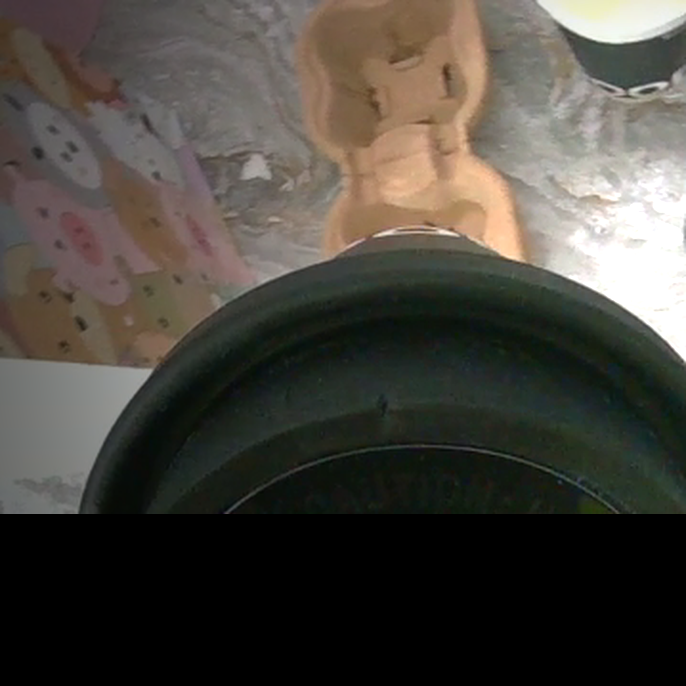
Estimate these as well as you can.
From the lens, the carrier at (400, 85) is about 45.1 cm away.
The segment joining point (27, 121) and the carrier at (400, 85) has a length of 20.3 cm.
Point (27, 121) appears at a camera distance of 36.1 cm.
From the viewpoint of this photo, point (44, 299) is 29.4 cm away.
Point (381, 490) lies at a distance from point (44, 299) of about 25.2 cm.
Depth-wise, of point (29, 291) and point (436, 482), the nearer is point (436, 482).
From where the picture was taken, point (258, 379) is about 8.2 cm away.
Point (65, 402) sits 31.5 cm from the camera.
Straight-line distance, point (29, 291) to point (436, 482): 25.2 cm.
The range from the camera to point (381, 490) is 7.2 cm.
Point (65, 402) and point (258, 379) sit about 25.9 cm from each other.
